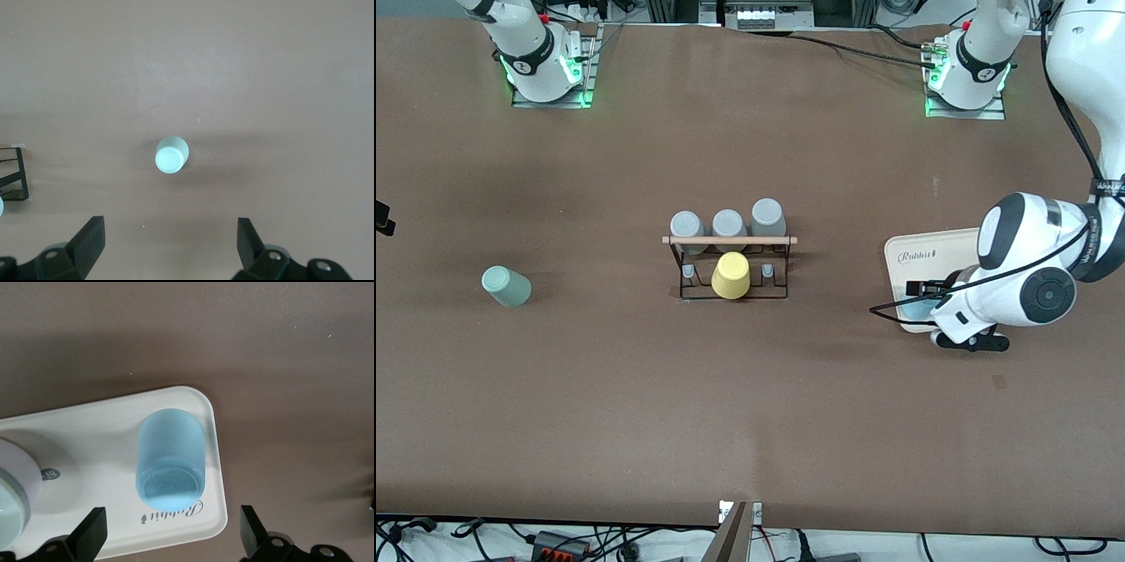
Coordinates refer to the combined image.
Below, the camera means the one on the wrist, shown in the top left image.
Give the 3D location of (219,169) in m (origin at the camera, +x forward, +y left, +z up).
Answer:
(0.533, -0.071, -0.067)

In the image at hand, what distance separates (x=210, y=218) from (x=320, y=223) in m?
0.271

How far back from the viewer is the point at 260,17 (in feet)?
1.562

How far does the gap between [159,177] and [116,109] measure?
0.610 feet

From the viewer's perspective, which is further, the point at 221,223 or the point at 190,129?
the point at 221,223

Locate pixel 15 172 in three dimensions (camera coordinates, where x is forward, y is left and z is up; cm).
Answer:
(52.2, 40.3, -7.5)

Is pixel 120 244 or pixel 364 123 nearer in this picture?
pixel 364 123

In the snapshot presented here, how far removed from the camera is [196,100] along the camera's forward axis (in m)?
0.508

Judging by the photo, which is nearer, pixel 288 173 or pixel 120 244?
pixel 288 173

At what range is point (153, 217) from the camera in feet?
1.827

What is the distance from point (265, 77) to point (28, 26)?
0.529 meters

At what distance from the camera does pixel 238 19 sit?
47.8cm

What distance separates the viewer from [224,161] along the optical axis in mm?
530

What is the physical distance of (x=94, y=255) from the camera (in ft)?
0.435

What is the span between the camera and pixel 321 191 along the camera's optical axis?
21.15 inches

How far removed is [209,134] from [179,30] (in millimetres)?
236

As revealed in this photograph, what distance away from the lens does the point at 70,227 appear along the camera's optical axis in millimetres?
566
